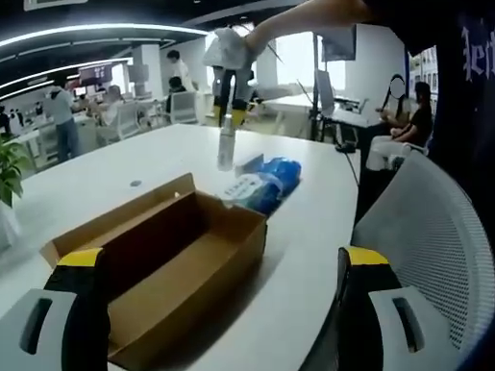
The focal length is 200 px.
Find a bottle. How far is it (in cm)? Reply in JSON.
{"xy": [228, 133], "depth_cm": 42.0}
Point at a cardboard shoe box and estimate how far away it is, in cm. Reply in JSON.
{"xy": [179, 248], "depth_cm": 35.4}
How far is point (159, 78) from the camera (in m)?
6.145
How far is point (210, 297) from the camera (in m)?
0.208
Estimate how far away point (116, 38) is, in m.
4.499
